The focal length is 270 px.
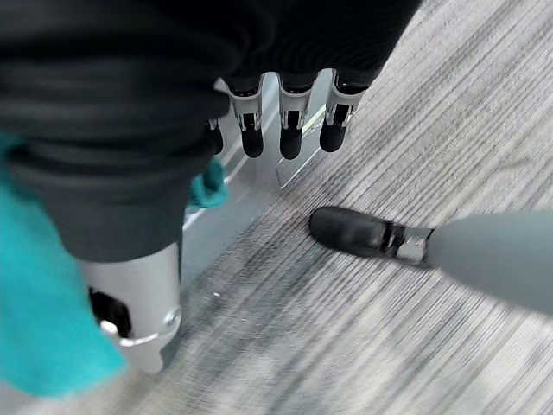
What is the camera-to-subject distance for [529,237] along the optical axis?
7.20 inches

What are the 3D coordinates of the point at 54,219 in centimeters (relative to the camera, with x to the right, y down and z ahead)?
(-5.9, 0.0, 7.7)

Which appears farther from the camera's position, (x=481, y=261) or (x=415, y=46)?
(x=415, y=46)

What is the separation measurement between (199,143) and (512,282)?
0.778 feet

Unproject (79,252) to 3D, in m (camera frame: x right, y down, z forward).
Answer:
(-0.057, 0.010, 0.086)

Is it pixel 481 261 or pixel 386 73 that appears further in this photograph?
pixel 386 73

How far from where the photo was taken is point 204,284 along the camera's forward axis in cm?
42.3

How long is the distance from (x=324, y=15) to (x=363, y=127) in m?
0.426

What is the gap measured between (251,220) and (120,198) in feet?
1.181

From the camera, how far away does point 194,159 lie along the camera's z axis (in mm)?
72

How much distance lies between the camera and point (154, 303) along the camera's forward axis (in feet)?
0.356

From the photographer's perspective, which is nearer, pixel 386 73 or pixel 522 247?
pixel 522 247

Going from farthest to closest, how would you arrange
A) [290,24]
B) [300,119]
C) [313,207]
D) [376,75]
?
[313,207], [300,119], [376,75], [290,24]

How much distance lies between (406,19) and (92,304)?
5.32 inches

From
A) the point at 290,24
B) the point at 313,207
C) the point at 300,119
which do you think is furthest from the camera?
the point at 313,207

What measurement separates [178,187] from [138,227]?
0.055 ft

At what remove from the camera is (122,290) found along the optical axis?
99 millimetres

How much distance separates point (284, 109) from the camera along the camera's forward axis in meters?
0.164

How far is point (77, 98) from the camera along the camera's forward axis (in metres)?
0.051

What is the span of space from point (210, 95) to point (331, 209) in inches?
14.73

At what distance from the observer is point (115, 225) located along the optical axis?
7.6 cm

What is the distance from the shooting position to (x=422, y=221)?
41.7 cm

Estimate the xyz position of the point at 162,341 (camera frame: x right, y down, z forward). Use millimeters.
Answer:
(-46, 56, 125)
